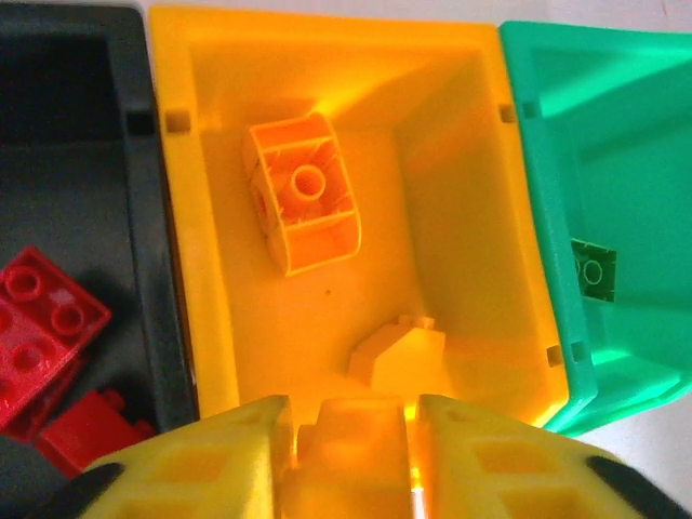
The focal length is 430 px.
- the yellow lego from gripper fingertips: 1 cm
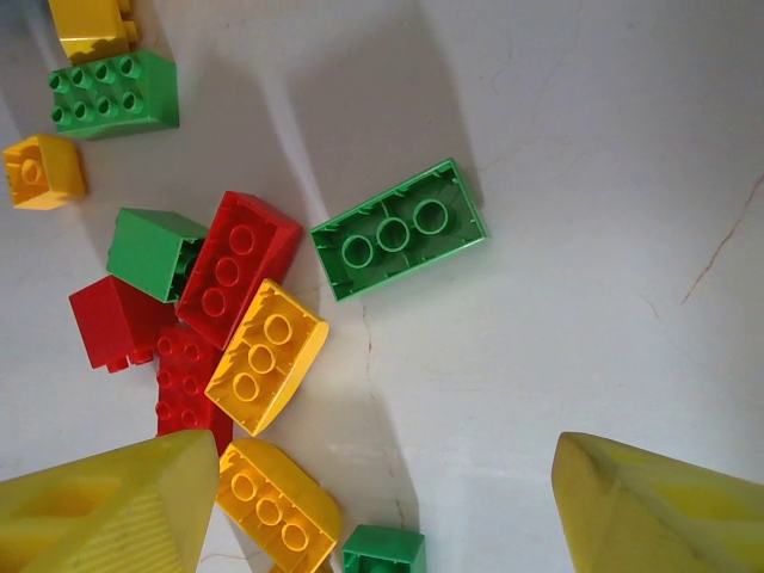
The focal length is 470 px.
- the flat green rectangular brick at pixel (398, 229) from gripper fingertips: 10 cm
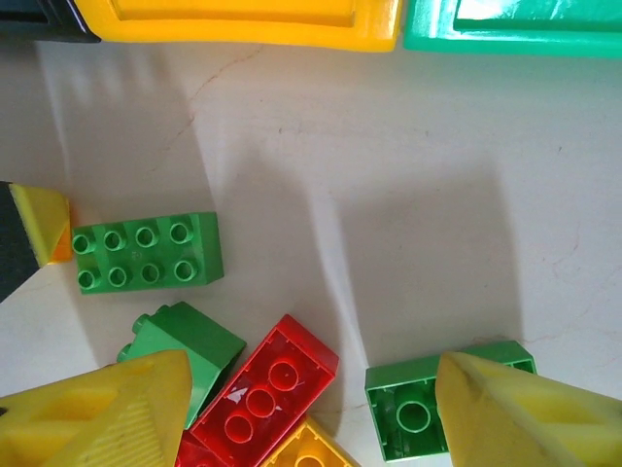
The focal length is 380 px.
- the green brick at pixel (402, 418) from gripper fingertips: 8 cm
